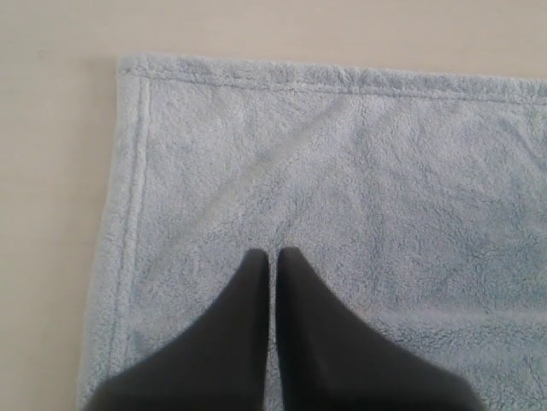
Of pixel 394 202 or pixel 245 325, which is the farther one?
pixel 394 202

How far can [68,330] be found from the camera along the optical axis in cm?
22.3

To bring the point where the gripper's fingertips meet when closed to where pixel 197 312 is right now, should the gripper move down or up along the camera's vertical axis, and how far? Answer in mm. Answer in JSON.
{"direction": "down", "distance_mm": 37}

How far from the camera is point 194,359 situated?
0.063 meters

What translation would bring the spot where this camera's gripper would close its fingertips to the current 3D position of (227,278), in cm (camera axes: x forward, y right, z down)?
(12.2, -2.7, 2.1)

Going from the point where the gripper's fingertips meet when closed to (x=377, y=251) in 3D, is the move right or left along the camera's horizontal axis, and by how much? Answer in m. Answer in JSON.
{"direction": "right", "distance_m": 0.063}

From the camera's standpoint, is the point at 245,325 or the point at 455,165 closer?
the point at 245,325

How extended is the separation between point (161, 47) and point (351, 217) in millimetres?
180

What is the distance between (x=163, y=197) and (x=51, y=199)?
64mm

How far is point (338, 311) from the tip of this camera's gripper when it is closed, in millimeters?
40

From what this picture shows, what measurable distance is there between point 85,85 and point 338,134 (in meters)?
0.174

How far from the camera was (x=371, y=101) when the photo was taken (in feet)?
1.016

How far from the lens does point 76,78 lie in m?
0.284

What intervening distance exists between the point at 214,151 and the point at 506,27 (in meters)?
0.283

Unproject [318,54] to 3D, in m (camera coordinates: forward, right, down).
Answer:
(0.322, 0.035, -0.101)

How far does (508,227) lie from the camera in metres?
0.285

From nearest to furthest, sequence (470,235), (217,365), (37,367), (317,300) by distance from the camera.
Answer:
(217,365), (317,300), (37,367), (470,235)

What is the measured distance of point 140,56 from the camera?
0.297m

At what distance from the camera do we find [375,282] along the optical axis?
0.244 meters

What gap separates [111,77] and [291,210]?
15.2cm

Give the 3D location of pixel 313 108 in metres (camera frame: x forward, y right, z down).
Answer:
(0.300, 0.029, -0.056)

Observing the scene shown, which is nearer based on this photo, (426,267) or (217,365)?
(217,365)

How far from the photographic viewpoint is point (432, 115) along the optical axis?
12.28 inches

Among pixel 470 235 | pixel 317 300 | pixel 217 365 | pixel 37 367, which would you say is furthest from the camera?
pixel 470 235

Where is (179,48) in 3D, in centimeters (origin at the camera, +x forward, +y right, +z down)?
(30.5, -6.6, -10.0)

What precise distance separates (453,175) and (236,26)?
7.58 inches

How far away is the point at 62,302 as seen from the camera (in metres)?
0.228
